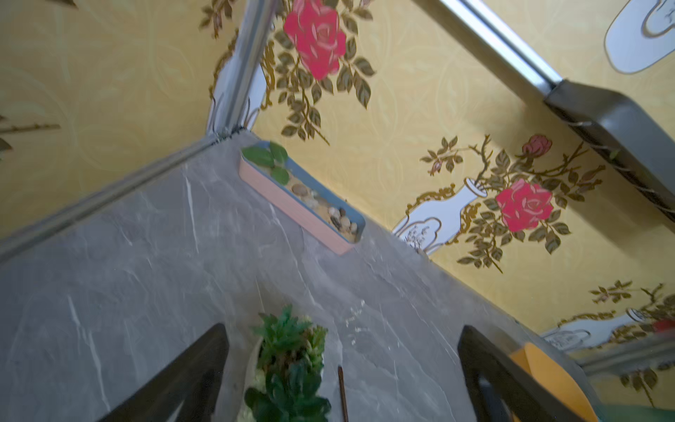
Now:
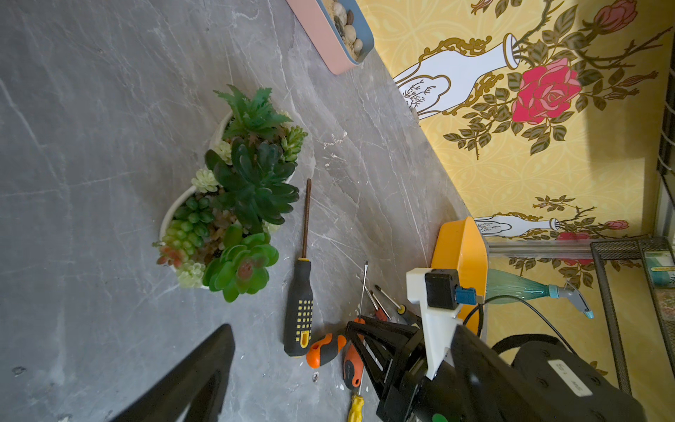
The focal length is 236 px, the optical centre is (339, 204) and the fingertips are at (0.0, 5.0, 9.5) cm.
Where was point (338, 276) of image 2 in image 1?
out of view
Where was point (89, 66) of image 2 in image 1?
[160, 338]
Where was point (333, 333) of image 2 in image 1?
out of view
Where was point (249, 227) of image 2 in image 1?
out of view
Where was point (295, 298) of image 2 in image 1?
out of view
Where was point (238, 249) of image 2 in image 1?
out of view
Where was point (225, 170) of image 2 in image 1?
[261, 404]
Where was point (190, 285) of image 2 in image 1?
out of view
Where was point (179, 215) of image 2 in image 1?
out of view
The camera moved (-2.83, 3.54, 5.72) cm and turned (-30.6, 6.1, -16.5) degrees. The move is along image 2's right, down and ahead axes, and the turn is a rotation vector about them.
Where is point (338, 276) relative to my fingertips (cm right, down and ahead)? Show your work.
Match in image 1: out of view, so can't triangulate
Depth by eye: about 33.1 cm
Right of the camera: about -0.2 cm
Down from the camera: about 9.5 cm
Offset = (right, down, depth) - fingertips = (-0.2, 9.5, 33.1) - (0.0, 5.0, 9.5) = (-0.2, 4.5, 23.6) cm
Between the fingers? no
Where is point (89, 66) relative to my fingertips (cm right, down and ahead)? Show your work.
Match in image 1: (160, 338)
Lens distortion: small, but non-square pixels can throw off triangulation
Depth by eye: about 17.9 cm
Right of the camera: about -19.1 cm
Down from the camera: about -9.9 cm
Offset = (right, down, depth) - fingertips = (-19.1, -9.9, 17.9) - (0.0, 5.0, 9.5) = (-19.1, -14.9, 8.4) cm
Between the fingers? no
